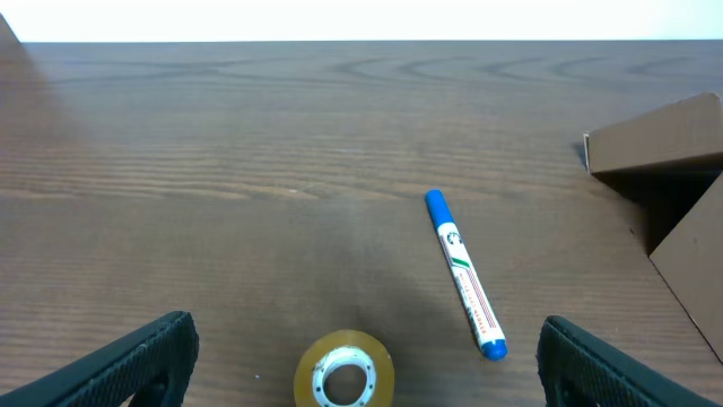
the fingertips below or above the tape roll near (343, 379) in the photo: above
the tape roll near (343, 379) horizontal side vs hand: left
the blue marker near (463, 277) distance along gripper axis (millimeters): 135
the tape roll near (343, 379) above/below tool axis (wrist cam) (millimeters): 116 down
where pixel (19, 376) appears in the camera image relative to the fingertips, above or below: below
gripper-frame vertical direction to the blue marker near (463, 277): down
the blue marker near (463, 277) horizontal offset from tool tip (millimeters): 69 right
